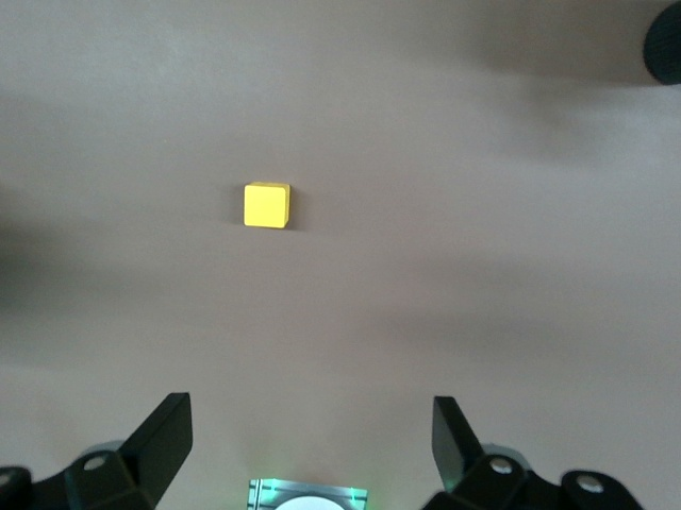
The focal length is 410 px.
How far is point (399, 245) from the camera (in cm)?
56.4
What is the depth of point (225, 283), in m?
0.58
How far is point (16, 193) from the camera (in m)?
0.54
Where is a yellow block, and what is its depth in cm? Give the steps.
Location: (266, 199)
Endpoints: (245, 204), (289, 206)
Apparent span = √((289 − 245)² + (206 − 204)²) = 44 px
Actual span ≈ 5.3 cm
Distance from the camera = focal length × actual span / apparent span = 410 × 5.3 / 44 = 49.4 cm
